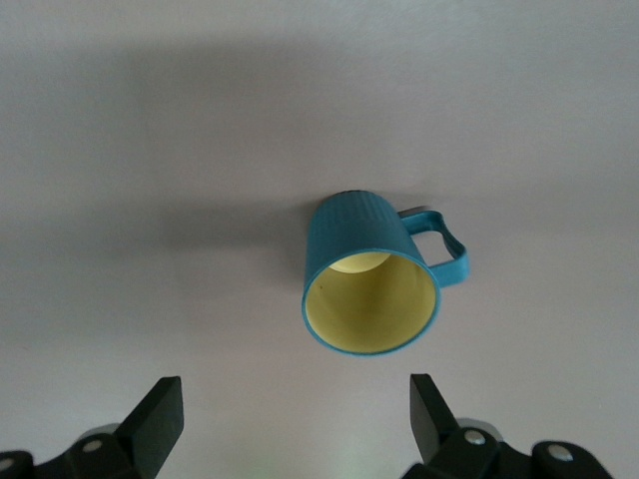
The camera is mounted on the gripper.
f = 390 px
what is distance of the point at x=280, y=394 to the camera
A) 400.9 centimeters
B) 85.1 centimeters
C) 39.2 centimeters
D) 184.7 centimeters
C
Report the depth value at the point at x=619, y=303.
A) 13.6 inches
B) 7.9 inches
A
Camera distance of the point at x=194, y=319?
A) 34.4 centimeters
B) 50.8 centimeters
A
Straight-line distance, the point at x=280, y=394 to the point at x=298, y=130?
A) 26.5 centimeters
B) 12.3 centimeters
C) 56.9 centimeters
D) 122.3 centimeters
A
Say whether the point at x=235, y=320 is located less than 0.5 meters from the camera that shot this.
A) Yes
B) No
A
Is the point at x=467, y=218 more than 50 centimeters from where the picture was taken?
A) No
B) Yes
A
